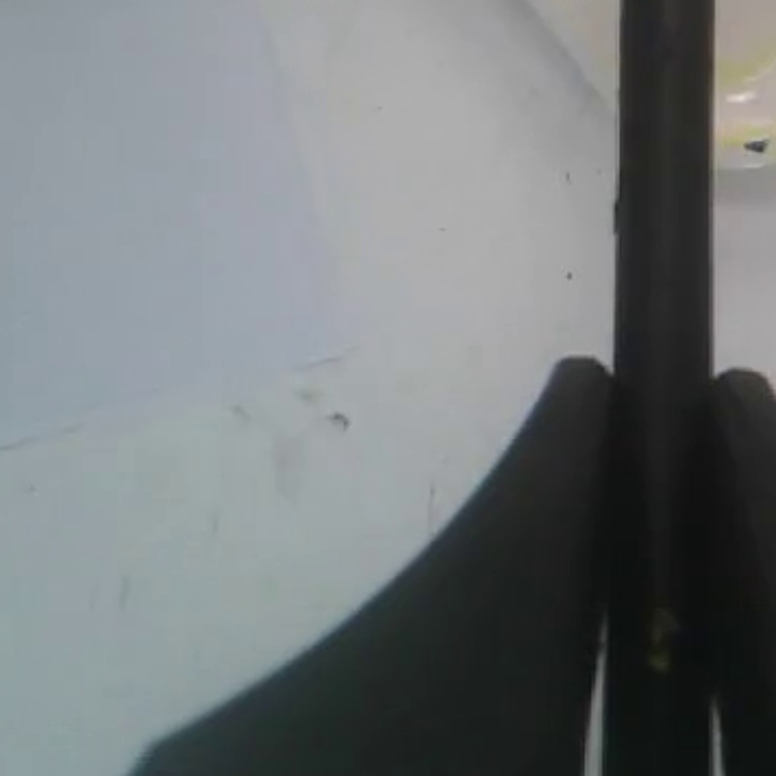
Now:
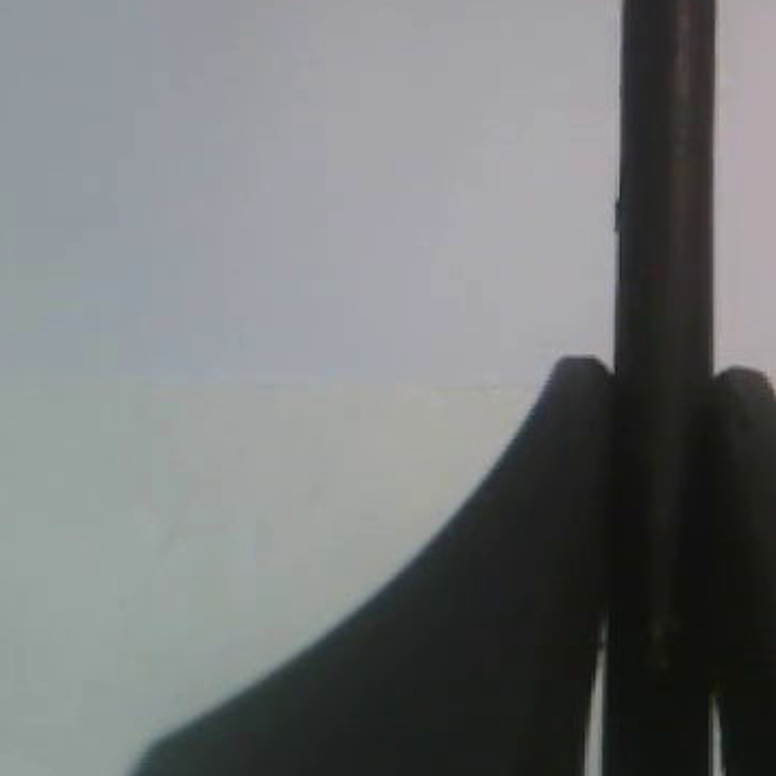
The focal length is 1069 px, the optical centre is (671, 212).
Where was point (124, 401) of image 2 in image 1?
out of view
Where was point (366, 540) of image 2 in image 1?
out of view
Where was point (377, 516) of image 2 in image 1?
out of view
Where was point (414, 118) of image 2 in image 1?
out of view
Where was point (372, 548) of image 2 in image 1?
out of view
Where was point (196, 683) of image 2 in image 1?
out of view
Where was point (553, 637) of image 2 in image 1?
on the gripper
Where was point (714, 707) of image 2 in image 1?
on the gripper
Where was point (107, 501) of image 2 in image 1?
out of view
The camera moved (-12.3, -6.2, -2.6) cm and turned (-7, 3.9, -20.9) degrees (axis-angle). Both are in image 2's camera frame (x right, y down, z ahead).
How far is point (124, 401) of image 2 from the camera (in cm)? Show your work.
In image 1: out of view, so can't triangulate
Depth ≈ 19.7 cm
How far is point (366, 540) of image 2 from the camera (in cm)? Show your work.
In image 1: out of view, so can't triangulate
Depth ≈ 20.8 cm
